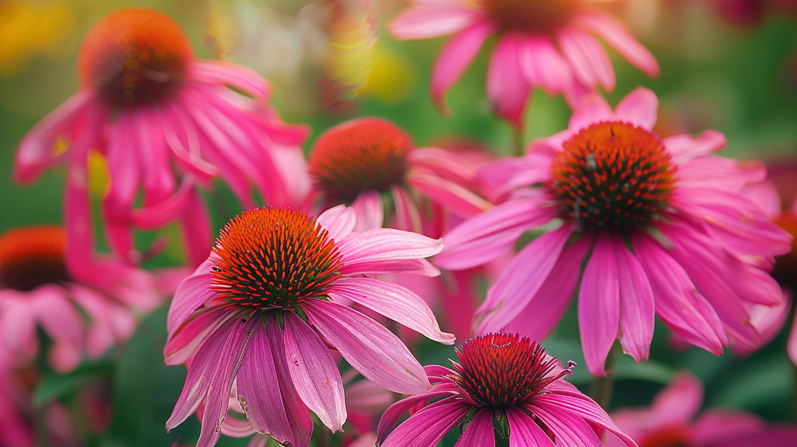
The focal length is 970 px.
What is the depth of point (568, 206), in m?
0.303
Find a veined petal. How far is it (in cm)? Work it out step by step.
Location: (368, 347)
Edge pixels: (306, 301), (426, 390)
Span in pixels = √((426 − 306)² + (390 − 301)²) = 149 px
True span ≈ 3.8 cm
Depth = focal length × true span ÷ span in pixels = 970 × 3.8 ÷ 149 = 24.7 cm
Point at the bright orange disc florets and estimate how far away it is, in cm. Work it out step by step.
Location: (272, 260)
Edge pixels: (212, 270), (338, 252)
Span in pixels = √((338 − 212)² + (270 − 252)²) = 127 px
True span ≈ 3.4 cm
Depth = focal length × true span ÷ span in pixels = 970 × 3.4 ÷ 127 = 26.0 cm
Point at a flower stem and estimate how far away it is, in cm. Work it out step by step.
Location: (606, 382)
Edge pixels: (599, 405), (616, 341)
Span in pixels = √((616 − 599)² + (405 − 341)²) = 66 px
True span ≈ 1.9 cm
Depth = focal length × true span ÷ span in pixels = 970 × 1.9 ÷ 66 = 27.9 cm
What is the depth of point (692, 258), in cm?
28.5
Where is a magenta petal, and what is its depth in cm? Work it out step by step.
Location: (599, 304)
Edge pixels: (594, 374), (602, 234)
Span in pixels = √((602 − 594)² + (374 − 234)²) = 140 px
True span ≈ 3.9 cm
Depth = focal length × true span ÷ span in pixels = 970 × 3.9 ÷ 140 = 27.0 cm
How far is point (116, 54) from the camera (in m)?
0.377
